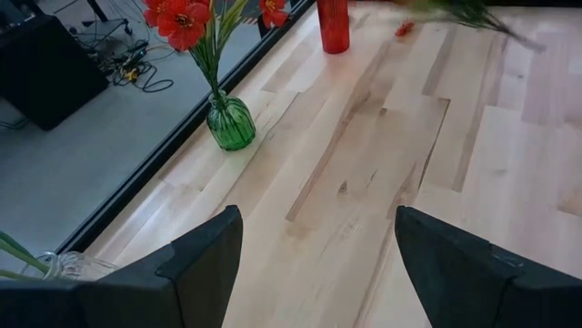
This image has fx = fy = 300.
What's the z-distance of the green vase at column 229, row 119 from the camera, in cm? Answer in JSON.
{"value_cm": 42.0}
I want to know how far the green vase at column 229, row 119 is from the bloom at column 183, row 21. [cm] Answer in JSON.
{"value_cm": 22.8}
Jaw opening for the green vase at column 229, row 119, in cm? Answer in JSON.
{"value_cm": 6.2}
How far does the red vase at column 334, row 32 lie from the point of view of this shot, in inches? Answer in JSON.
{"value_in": 20.6}
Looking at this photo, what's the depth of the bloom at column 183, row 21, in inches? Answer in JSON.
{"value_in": 7.7}
